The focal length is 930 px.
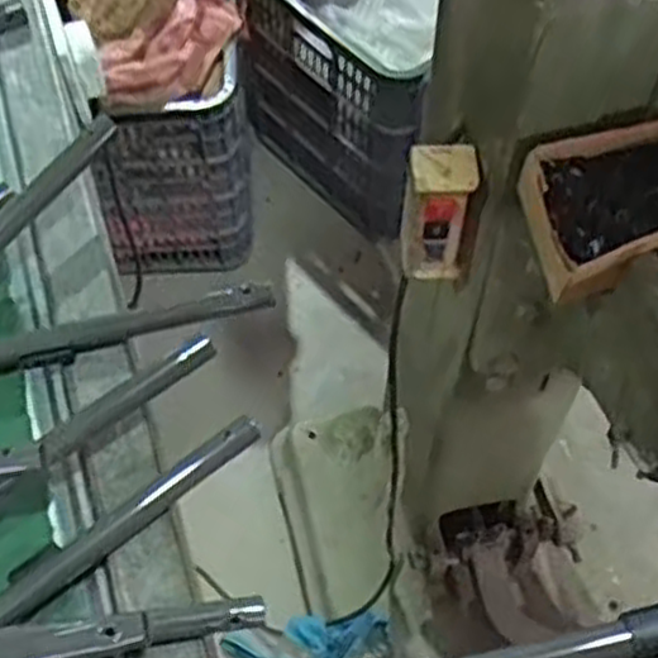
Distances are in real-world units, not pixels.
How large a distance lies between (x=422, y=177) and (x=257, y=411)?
0.982 m

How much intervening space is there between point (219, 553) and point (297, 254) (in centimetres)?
66.0

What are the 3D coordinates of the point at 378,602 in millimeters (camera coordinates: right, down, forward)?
(72, 395, 1290)

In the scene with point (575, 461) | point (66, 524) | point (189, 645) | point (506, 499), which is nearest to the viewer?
point (189, 645)

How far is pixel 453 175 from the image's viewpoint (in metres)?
0.715

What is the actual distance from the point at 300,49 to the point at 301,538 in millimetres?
840

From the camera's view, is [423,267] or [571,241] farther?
[423,267]

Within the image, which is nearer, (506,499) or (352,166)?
(506,499)

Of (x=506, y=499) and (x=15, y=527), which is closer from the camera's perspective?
(x=15, y=527)

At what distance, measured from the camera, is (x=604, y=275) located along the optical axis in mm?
647

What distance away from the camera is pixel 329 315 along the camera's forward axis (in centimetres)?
175.1

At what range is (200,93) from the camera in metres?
1.528

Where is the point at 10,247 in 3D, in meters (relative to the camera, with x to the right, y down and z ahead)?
(-0.239, -0.058, 0.722)

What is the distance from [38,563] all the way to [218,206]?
3.832ft

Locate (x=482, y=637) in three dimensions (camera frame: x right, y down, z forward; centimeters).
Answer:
(22.3, 44.5, 128.1)

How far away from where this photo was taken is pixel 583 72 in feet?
2.178

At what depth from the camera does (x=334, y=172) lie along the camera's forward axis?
6.072 feet

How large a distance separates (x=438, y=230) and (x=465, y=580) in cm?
68.9

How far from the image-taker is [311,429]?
4.879 feet

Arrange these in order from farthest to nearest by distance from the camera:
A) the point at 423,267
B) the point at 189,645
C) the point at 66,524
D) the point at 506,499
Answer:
the point at 506,499 > the point at 423,267 > the point at 66,524 > the point at 189,645

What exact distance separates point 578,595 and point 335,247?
2.755 feet

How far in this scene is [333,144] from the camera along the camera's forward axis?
1791mm

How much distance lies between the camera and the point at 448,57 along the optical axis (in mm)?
817
